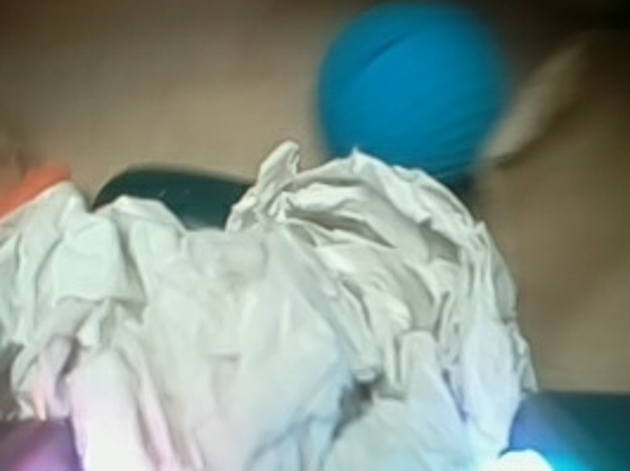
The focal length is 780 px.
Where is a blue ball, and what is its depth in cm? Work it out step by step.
Position in the image: (410, 76)
Opposite edges: (322, 62), (506, 107)
Span in pixels = √((506 - 322)² + (107 - 62)²) = 189 px
Real span ≈ 3.7 cm
Depth = focal length · real span / span in pixels = 780 · 3.7 / 189 = 15.3 cm
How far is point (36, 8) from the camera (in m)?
0.180
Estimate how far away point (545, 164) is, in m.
0.170
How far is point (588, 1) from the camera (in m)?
0.177
